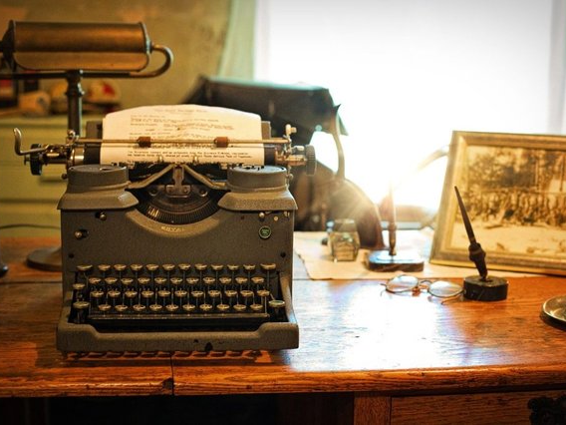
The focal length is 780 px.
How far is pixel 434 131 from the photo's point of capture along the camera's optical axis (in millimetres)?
3650

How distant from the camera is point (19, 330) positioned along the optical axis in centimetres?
136

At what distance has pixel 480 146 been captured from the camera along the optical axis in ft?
6.08

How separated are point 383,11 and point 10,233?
1.95 meters

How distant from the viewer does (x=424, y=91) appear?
3.63 metres

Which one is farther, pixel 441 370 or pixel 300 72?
pixel 300 72

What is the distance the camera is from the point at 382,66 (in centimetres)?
362

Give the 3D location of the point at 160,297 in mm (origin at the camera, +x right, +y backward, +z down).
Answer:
(-209, -1336, 146)

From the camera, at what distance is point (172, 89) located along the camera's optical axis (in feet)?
12.5

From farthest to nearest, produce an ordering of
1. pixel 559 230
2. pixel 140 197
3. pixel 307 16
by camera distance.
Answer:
pixel 307 16 → pixel 559 230 → pixel 140 197

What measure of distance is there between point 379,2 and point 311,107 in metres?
1.66

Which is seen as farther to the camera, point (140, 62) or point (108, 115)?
point (140, 62)

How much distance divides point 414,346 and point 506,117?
8.64ft

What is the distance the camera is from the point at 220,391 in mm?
1167

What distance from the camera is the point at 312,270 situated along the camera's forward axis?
1773mm

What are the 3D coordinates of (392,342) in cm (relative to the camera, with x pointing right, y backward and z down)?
(18, -131, 22)

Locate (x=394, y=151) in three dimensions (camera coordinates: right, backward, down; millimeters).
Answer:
(507, -3542, -279)

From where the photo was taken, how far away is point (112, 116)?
61.3 inches

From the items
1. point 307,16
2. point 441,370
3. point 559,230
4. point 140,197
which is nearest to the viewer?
point 441,370

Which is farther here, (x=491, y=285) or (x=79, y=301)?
(x=491, y=285)

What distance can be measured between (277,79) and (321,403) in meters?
2.27

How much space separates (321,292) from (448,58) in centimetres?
230

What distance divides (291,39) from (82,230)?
2.46 metres
